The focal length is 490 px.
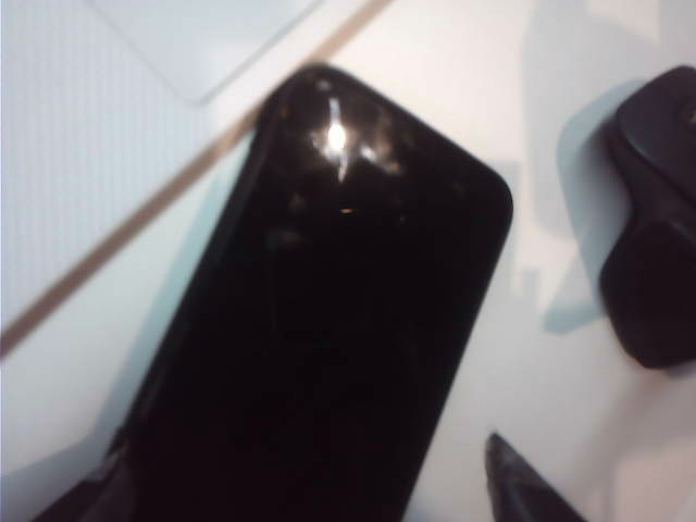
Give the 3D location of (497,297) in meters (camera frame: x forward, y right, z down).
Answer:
(0.168, 0.048, 0.012)

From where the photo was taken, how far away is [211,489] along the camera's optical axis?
0.120 metres

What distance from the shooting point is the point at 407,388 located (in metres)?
0.144

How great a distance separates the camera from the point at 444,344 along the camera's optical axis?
0.148 meters

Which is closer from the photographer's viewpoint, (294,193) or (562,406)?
(294,193)

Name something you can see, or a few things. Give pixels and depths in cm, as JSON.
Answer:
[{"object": "phone", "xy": [327, 327], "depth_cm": 13.0}]

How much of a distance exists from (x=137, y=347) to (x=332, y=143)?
68 mm

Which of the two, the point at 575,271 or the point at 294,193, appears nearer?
the point at 294,193

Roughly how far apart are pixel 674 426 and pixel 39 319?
25.6 cm

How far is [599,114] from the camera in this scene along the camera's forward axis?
182 mm

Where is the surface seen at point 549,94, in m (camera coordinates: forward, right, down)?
(0.169, 0.066, -0.057)

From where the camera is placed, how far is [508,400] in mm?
176

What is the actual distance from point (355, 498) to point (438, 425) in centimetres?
3.7

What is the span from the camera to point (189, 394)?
0.116 m

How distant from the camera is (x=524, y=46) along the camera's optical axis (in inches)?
6.37

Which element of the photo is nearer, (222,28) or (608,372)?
(222,28)

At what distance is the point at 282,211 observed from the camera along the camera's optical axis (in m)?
0.122

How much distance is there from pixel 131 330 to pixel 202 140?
0.047 metres
